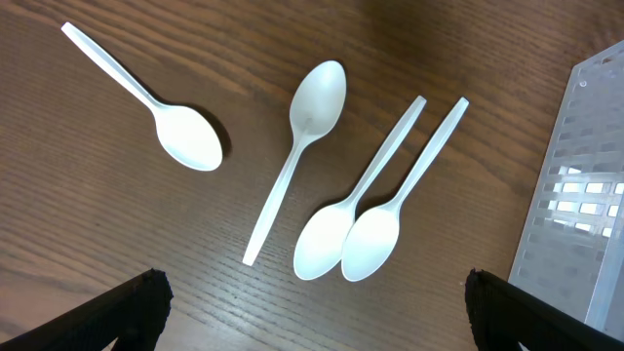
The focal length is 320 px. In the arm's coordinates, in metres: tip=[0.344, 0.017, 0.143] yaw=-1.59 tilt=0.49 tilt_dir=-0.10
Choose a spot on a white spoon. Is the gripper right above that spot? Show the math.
White spoon: at (373, 234)
Spot straight below the gripper: (304, 227)
Gap right in the image ~ 0.052 m
Gap up in the image ~ -0.005 m
Image right, in the arm's axes = (cos(yaw), sin(yaw)) = (cos(-1.59), sin(-1.59)) = (-0.019, -1.000)
Image up, in the arm's axes = (-sin(yaw), cos(yaw)) = (1.000, -0.019)
Move = gap right * image right + gap up * image up = 0.052 * (-0.019, -1.000) + (-0.005) * (1.000, -0.019) = (-0.006, -0.052) m
New position = tip + move = (0.344, 0.017) + (-0.006, -0.052) = (0.338, -0.035) m
Distance to move = sqrt((-0.006)**2 + (-0.052)**2) = 0.052 m
Lined up (within 0.02 m)? 0.052 >= 0.02, so no
